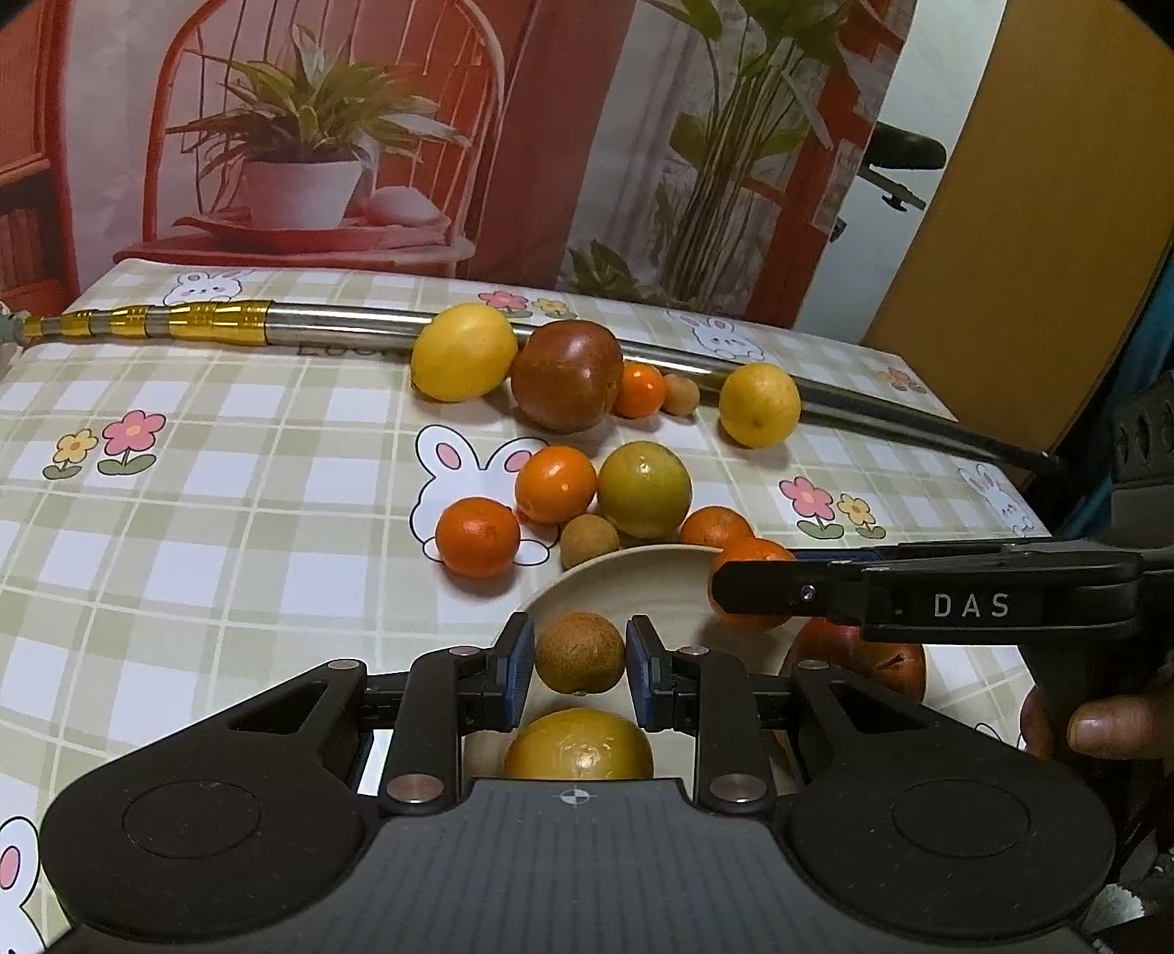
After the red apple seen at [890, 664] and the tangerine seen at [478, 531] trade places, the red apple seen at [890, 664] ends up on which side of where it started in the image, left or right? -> Left
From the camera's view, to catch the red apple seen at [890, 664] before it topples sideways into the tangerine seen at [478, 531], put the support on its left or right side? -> Left
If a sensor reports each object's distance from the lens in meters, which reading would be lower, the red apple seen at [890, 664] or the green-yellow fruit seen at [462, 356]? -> The red apple
